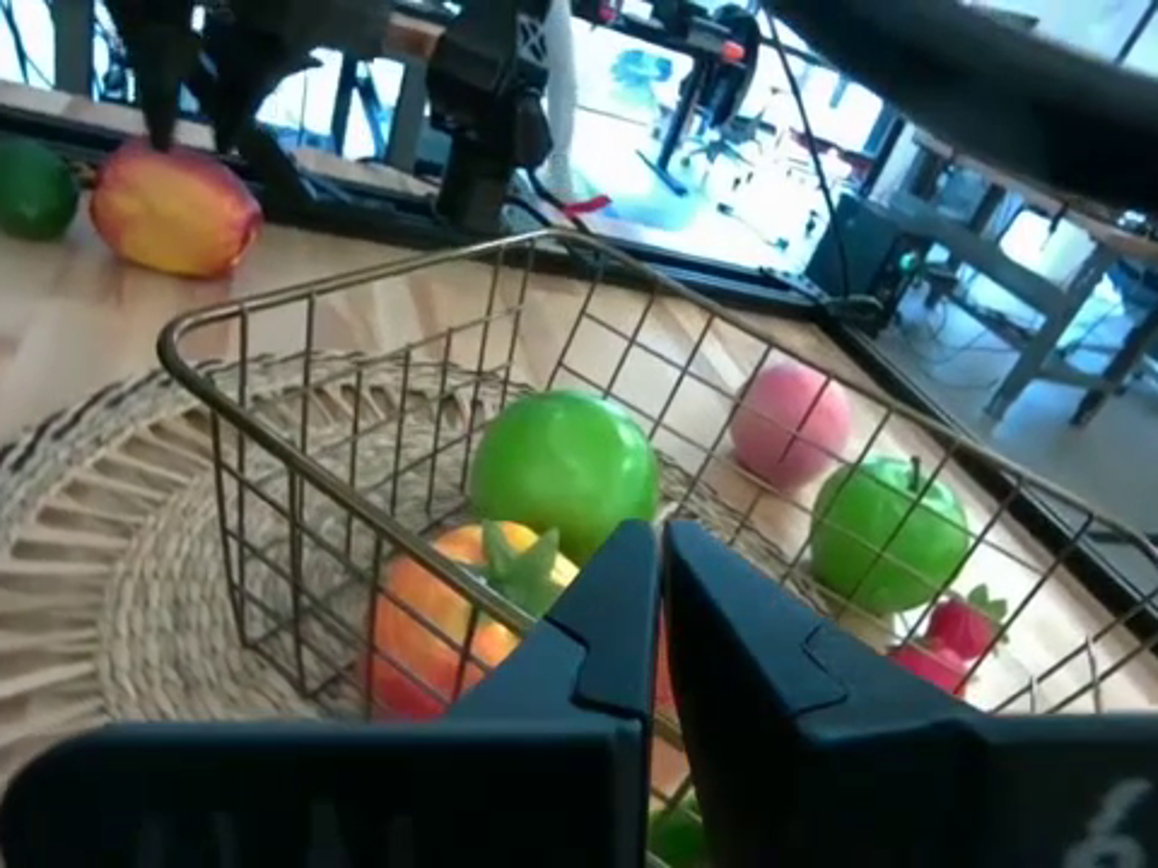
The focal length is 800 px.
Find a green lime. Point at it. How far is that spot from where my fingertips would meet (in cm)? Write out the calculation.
Where the fingertips would meet: at (678, 568), depth ~ 10.9 cm
Green lime: at (22, 177), depth ~ 43.6 cm
Forward = object depth - fingertip depth = 43.6 - 10.9 = 32.7 cm
Right of the fingertips ~ -33.2 cm
Down from the fingertips ~ -16.1 cm
Distance = sqrt(forward**2 + right**2 + down**2) = sqrt(32.7**2 + (-33.2)**2 + (-16.1)**2) = 49.3 cm
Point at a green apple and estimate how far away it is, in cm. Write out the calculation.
Location: (886, 514)
Edge pixels: (891, 459), (891, 613)
Size in pixels = 613 - 459 = 154 px
Actual size ~ 8.1 cm
Distance from the camera = focal length * actual size / size in pixels = 800 * 8.1 / 154 = 42.1 cm
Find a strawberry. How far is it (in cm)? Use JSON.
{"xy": [968, 616], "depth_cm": 40.7}
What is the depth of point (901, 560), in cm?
39.2
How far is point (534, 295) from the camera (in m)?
0.64
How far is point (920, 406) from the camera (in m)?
0.69
